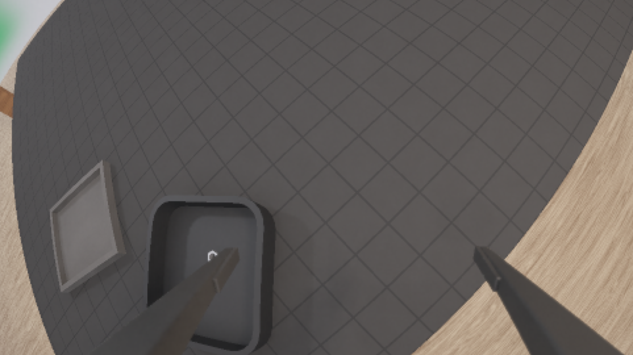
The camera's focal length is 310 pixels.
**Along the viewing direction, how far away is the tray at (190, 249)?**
25.9 centimetres, roughly.

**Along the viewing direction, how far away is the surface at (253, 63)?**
30.3 centimetres, roughly.

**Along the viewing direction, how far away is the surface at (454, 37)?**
25.8 centimetres, roughly.

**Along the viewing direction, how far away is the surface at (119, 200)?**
30.1 centimetres, roughly.

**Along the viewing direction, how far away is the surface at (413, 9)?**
27.7 centimetres, roughly.

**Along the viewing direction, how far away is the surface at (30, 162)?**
38.9 centimetres, roughly.

